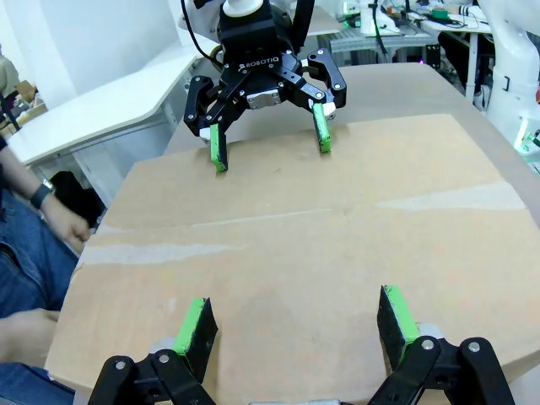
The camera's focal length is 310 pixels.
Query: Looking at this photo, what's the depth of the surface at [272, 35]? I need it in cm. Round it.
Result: 26
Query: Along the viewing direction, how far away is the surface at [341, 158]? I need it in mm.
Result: 247
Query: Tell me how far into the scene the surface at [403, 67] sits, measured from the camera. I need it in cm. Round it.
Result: 62
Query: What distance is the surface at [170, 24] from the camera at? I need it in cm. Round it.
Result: 220
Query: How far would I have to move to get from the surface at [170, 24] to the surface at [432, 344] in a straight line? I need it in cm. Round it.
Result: 280
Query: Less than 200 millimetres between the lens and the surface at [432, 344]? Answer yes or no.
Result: Yes
